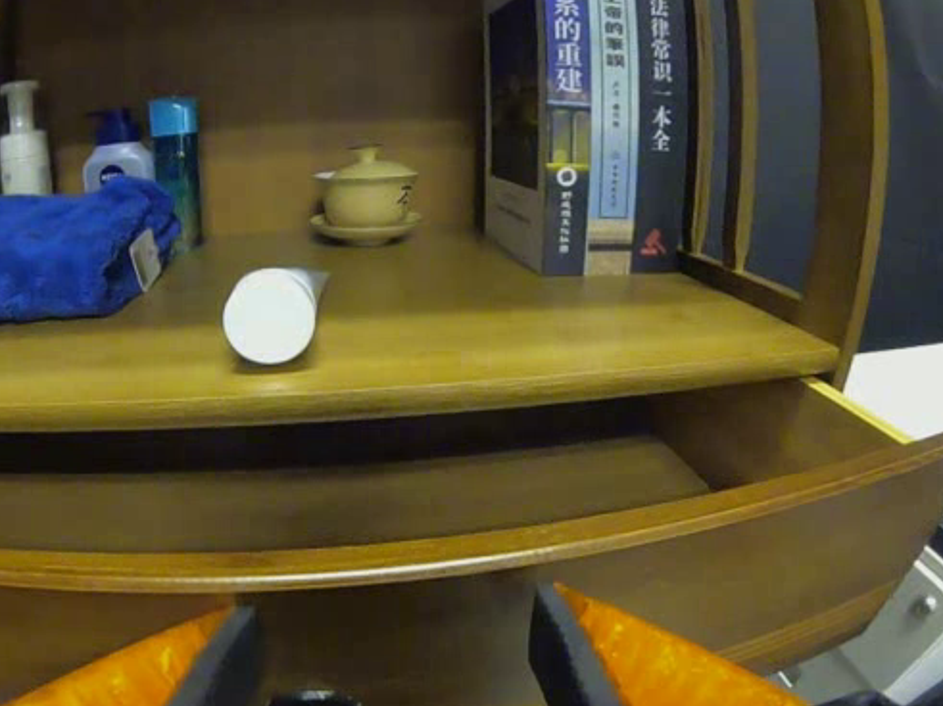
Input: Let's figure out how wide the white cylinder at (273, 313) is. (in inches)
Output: 1.5 in.
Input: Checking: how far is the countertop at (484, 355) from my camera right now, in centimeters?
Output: 27.3 cm.
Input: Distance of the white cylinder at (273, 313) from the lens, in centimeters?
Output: 25.1 cm.
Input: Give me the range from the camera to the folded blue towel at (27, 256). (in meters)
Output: 0.315 m.
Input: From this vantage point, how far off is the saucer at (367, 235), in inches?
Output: 19.5 in.
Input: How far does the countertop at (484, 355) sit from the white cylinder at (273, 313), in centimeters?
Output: 9.3 cm.
